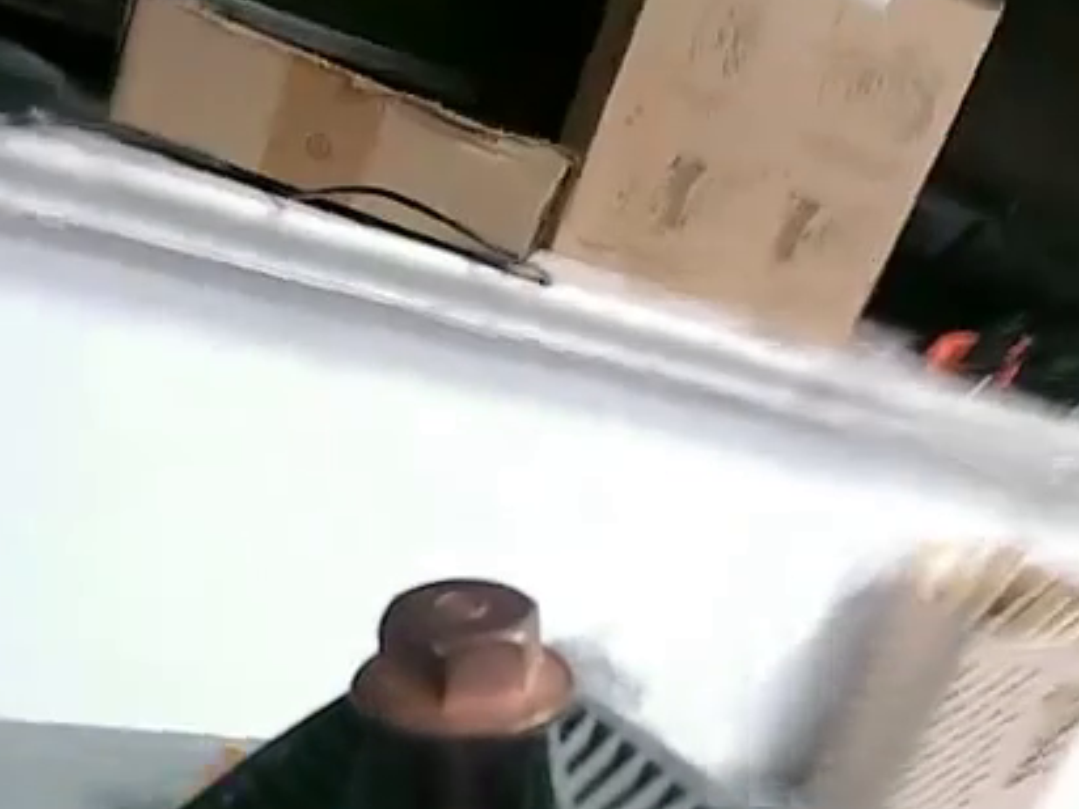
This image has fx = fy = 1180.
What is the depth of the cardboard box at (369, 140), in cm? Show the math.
Actual size ≈ 20.9 cm
Edge pixels: (123, 50), (551, 207)
Size in pixels = √((551 - 123)² + (207 - 50)²) = 456 px
Distance = focal length · actual size / size in pixels = 1180 · 20.9 / 456 = 54.1 cm
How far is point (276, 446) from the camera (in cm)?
53.9
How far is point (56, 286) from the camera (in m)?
0.48
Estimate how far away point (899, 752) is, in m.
0.69
